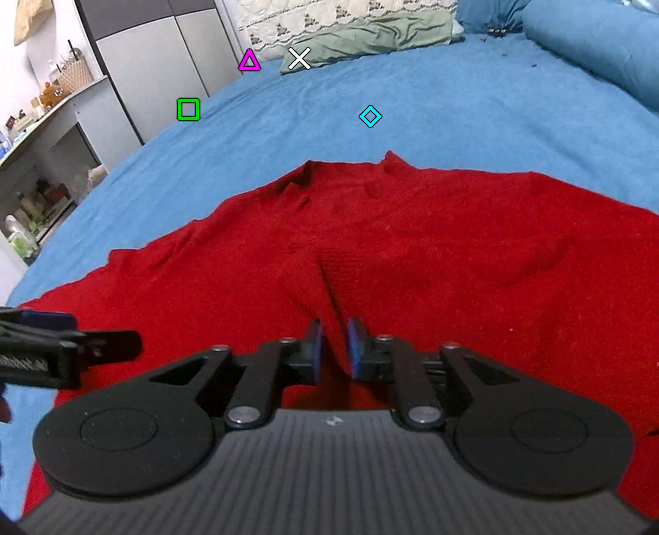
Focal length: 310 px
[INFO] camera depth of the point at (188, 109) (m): 1.154
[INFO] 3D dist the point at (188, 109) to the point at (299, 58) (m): 0.586
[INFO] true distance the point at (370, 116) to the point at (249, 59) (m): 1.572
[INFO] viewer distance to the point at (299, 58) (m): 0.922
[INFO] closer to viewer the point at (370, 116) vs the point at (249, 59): point at (370, 116)
